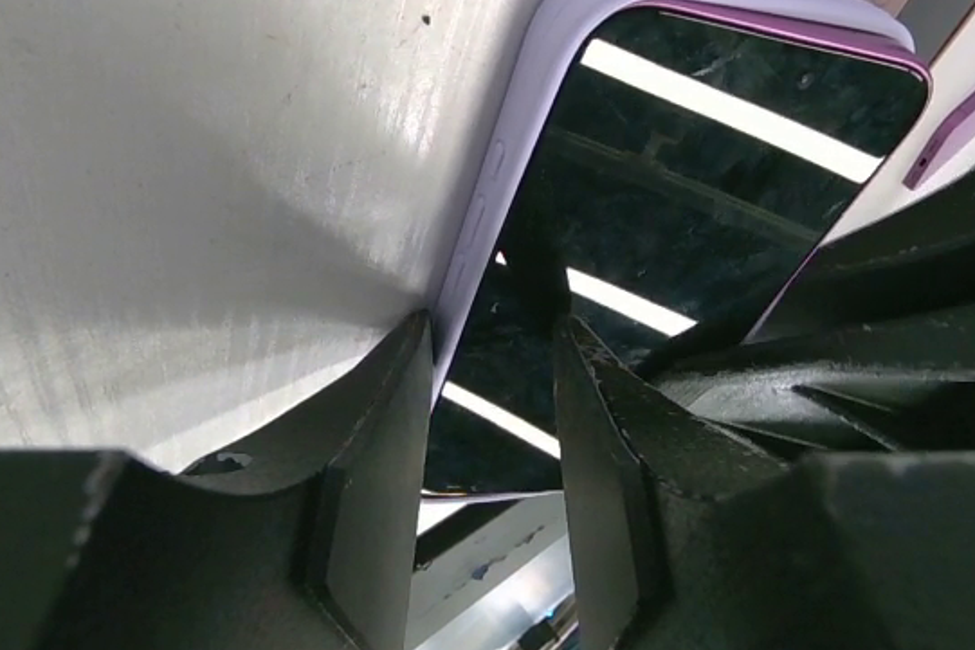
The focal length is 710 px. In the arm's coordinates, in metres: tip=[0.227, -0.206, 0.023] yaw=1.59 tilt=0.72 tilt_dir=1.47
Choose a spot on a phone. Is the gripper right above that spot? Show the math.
Phone: at (689, 134)
Spot straight below the gripper: (492, 326)
Gap right in the image ~ 0.033 m
Gap up in the image ~ 0.045 m
Image right, in the arm's axes = (cos(yaw), sin(yaw)) = (cos(1.59), sin(1.59)) = (-0.019, 1.000)
Image up, in the arm's axes = (-sin(yaw), cos(yaw)) = (-1.000, -0.019)
Move = gap right * image right + gap up * image up = 0.033 * (-0.019, 1.000) + 0.045 * (-1.000, -0.019) = (-0.046, 0.032) m
Target = tip + move = (0.227, -0.206) + (-0.046, 0.032) = (0.181, -0.174) m
Length of the move = sqrt((-0.046)**2 + 0.032**2) = 0.056 m
Lined up (within 0.02 m)? 0.056 >= 0.02, so no
